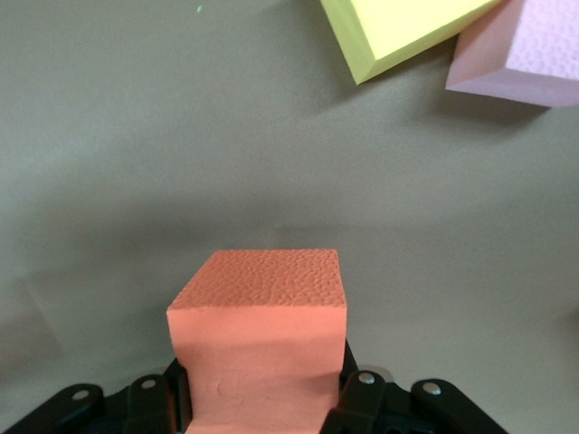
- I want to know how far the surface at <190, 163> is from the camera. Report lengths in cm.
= 20.6
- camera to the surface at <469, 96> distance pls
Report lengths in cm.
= 19.1
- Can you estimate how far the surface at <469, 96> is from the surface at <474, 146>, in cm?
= 2.7
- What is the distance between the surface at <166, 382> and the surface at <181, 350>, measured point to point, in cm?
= 1.1
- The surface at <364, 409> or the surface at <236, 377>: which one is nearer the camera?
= surface at <364, 409>
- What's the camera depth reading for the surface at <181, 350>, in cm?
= 11.8
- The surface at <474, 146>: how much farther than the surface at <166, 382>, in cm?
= 8.2
